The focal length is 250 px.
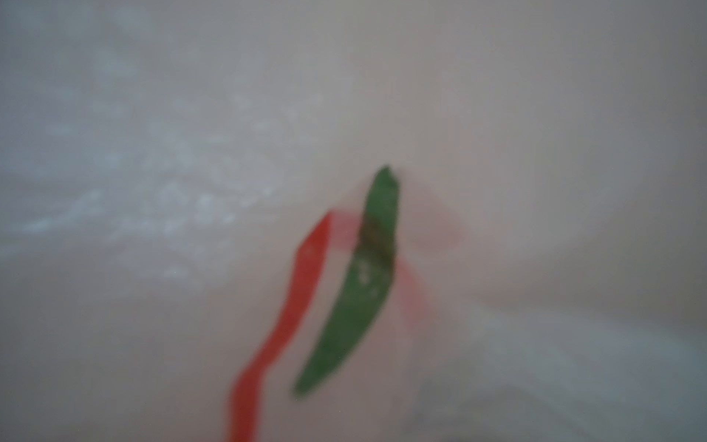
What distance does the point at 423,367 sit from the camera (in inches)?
3.97

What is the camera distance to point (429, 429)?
0.059 m

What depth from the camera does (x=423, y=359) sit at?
10.3 centimetres

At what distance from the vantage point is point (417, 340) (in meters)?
0.107

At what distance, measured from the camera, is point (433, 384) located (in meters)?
0.098

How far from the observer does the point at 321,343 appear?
118 millimetres

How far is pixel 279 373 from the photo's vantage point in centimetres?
12.0
